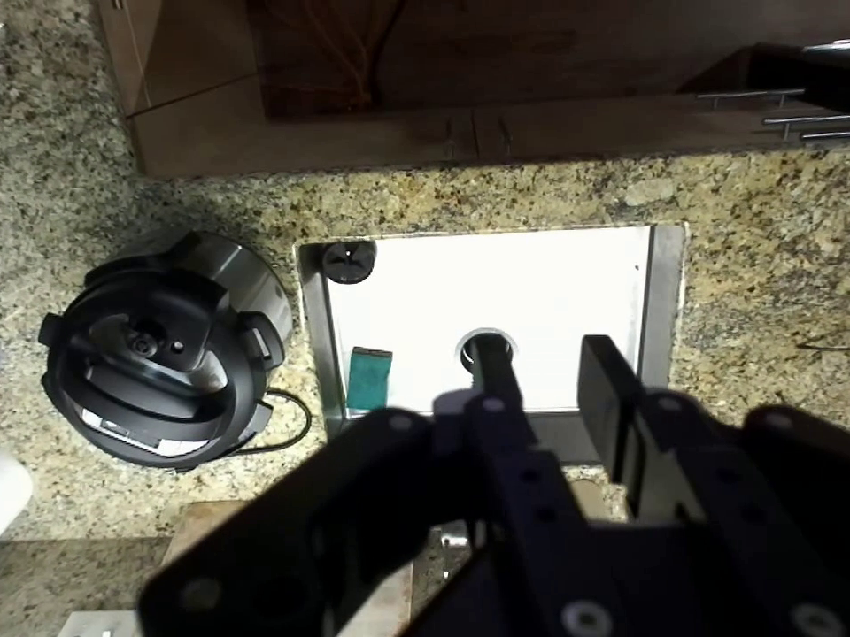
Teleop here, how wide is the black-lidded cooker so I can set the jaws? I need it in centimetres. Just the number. 27.5
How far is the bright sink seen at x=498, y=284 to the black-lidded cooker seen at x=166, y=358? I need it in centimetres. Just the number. 56.9
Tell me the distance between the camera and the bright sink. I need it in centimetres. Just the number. 107.0
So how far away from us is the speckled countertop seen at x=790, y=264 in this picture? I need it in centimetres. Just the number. 86.8
